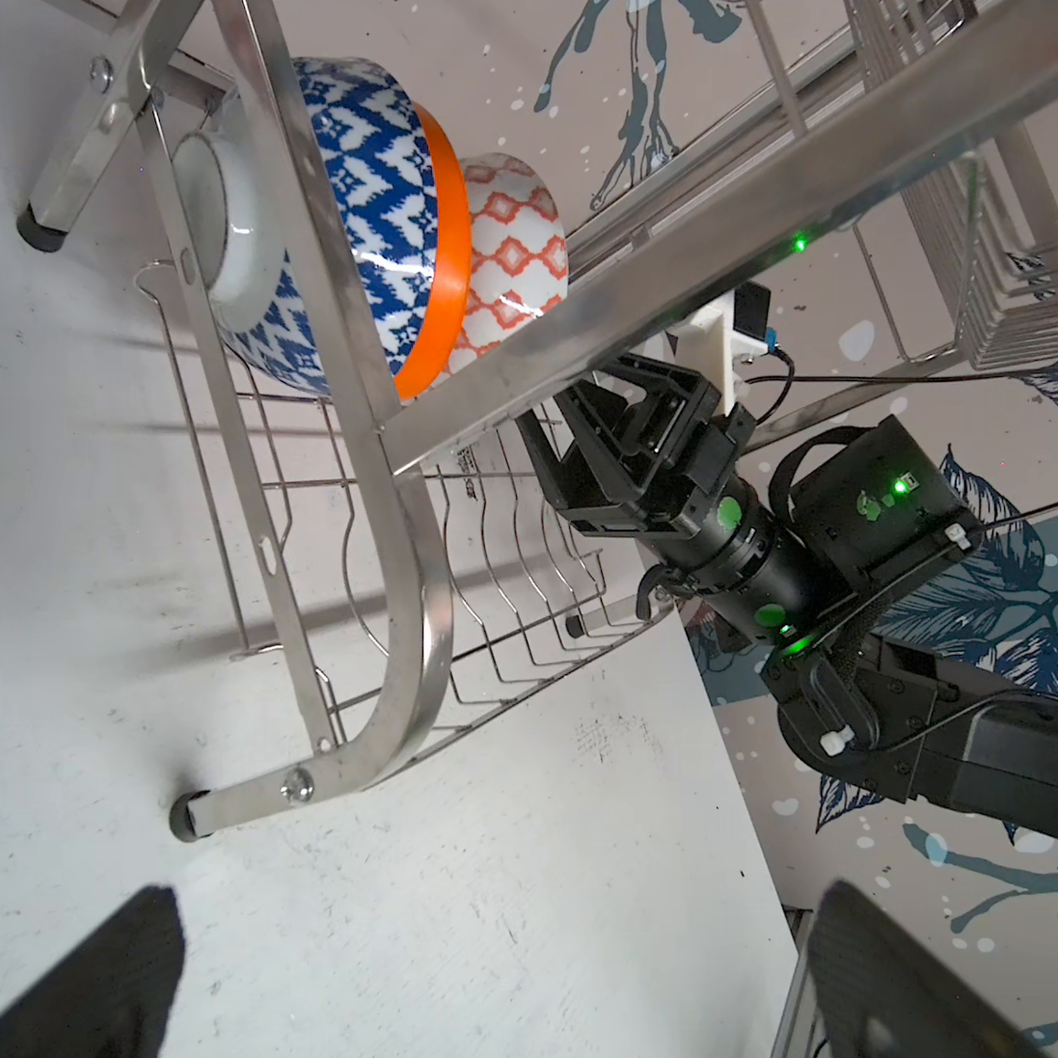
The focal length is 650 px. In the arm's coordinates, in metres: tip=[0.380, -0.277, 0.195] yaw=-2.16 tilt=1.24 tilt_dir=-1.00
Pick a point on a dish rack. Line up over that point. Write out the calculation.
Dish rack: pixel (390, 492)
Where the gripper would land: (21, 968)
Offset right in the image ≈ -0.003 m
Offset up in the image ≈ 0.085 m
Image right, in the arm's axes = (cos(yaw), sin(yaw)) = (cos(-2.16), sin(-2.16)) = (-0.556, -0.831)
Image up, in the arm's axes = (-sin(yaw), cos(yaw)) = (0.831, -0.556)
Move = offset right * image right + offset up * image up = -0.003 * (-0.556, -0.831) + 0.085 * (0.831, -0.556) = (0.072, -0.045) m
New position = tip + move = (0.380, -0.277) + (0.072, -0.045) = (0.452, -0.322) m
Distance to move = sqrt(0.072^2 + (-0.045)^2) = 0.085 m
Lined up to begin with (within 0.02 m)? 0.085 >= 0.02, so no
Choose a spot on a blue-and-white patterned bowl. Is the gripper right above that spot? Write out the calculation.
Blue-and-white patterned bowl: pixel (370, 134)
Where the gripper would land: (21, 968)
Offset right in the image ≈ -0.025 m, after correcting for the viewing angle (in raw pixels, the point is right of the landing spot)
Offset up in the image ≈ 0.202 m
Image right, in the arm's axes = (cos(yaw), sin(yaw)) = (cos(-2.16), sin(-2.16)) = (-0.556, -0.831)
Image up, in the arm's axes = (-sin(yaw), cos(yaw)) = (0.831, -0.556)
Move = offset right * image right + offset up * image up = -0.025 * (-0.556, -0.831) + 0.202 * (0.831, -0.556) = (0.182, -0.092) m
New position = tip + move = (0.380, -0.277) + (0.182, -0.092) = (0.562, -0.369) m
Distance to move = sqrt(0.182^2 + (-0.092)^2) = 0.204 m
Lined up (within 0.02 m)? 0.204 >= 0.02, so no
